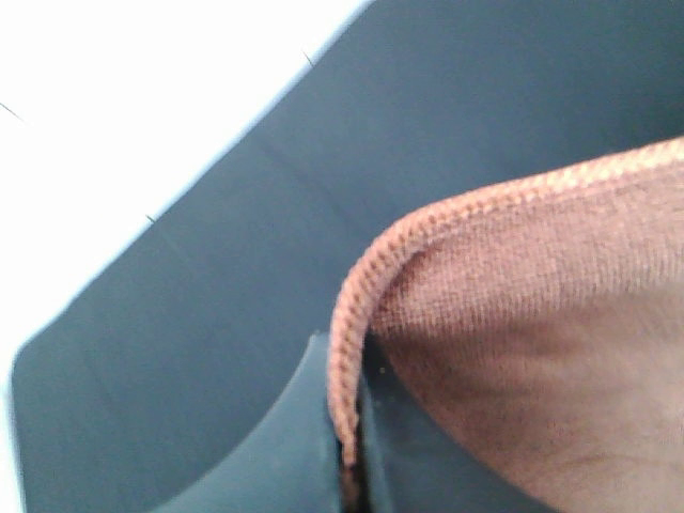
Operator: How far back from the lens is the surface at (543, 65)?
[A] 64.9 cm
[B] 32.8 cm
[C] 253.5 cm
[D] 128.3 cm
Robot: [A] 64.9 cm
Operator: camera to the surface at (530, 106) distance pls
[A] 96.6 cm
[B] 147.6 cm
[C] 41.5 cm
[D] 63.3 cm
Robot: [D] 63.3 cm
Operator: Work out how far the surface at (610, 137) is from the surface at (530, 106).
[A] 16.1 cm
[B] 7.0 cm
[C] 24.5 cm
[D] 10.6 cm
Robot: [D] 10.6 cm
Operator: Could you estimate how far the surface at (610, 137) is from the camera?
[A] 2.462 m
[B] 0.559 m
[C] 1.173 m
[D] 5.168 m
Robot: [B] 0.559 m
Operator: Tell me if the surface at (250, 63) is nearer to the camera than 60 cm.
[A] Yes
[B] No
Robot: [B] No
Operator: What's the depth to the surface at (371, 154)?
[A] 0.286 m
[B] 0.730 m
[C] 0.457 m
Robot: [B] 0.730 m
